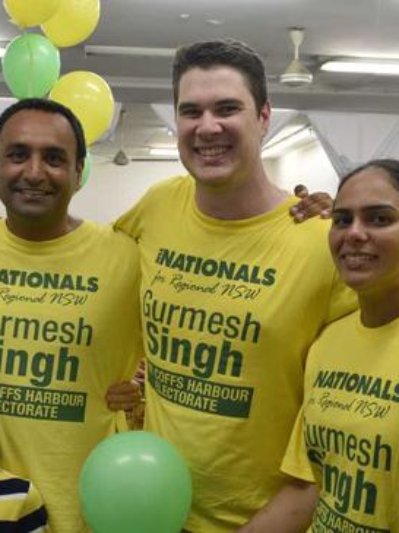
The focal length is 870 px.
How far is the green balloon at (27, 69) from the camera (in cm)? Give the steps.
Edges: (29, 32), (29, 97)
Real size ~ 30.4 cm
Apparent size = 97 - 32 = 65 px
Distance = focal length * real size / apparent size = 870 * 30.4 / 65 = 406.9 cm
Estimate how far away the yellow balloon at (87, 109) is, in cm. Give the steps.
Edges: (61, 75), (106, 132)
Real size ~ 34.3 cm
Apparent size = sqrt((106 - 61)**2 + (132 - 75)**2) = 73 px
Distance = focal length * real size / apparent size = 870 * 34.3 / 73 = 408.8 cm
